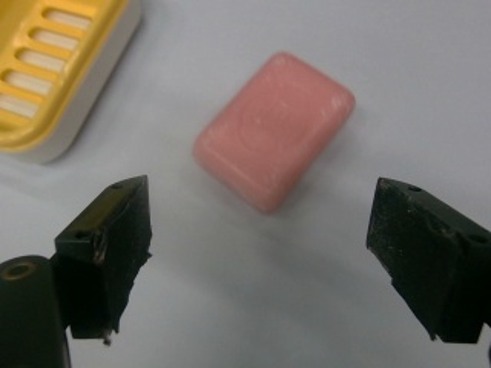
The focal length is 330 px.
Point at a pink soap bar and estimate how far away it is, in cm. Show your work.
Pixel: (260, 144)
Edge pixels: (228, 184), (317, 70)
Span in the image = sqrt((317 - 228)^2 + (184 - 70)^2) = 145 px
Real span ≈ 7.6 cm
Depth = focal length * real span / span in the image = 330 * 7.6 / 145 = 17.3 cm
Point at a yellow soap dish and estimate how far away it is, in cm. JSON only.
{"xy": [3, 77], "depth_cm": 20.5}
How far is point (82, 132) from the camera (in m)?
0.20
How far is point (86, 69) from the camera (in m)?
0.18
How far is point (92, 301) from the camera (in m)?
0.07
